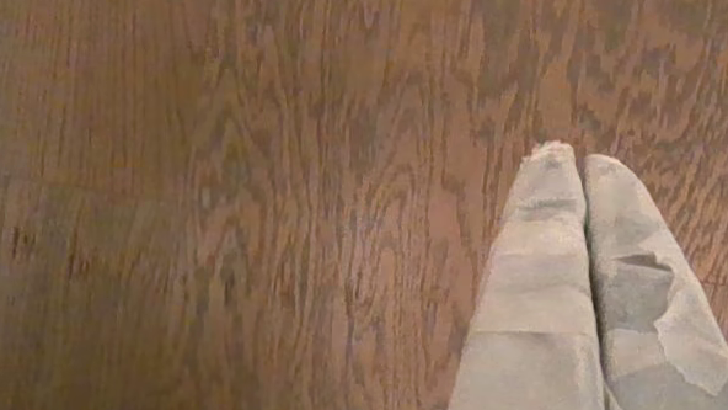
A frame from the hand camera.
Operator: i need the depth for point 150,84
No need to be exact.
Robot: 58 centimeters
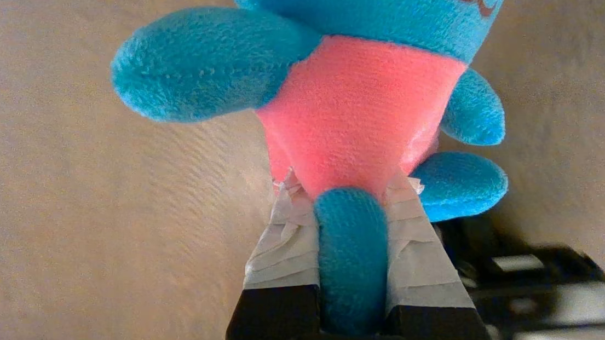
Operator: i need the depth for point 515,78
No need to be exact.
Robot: 60 centimeters
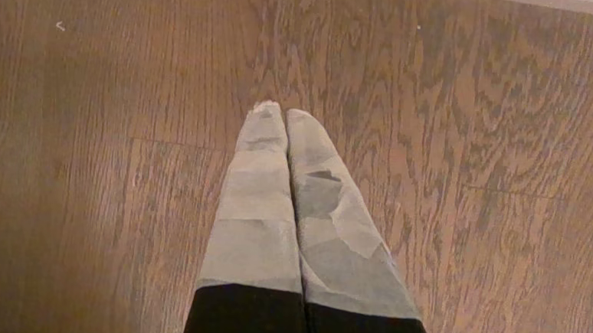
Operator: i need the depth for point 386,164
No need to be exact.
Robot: 59 centimeters
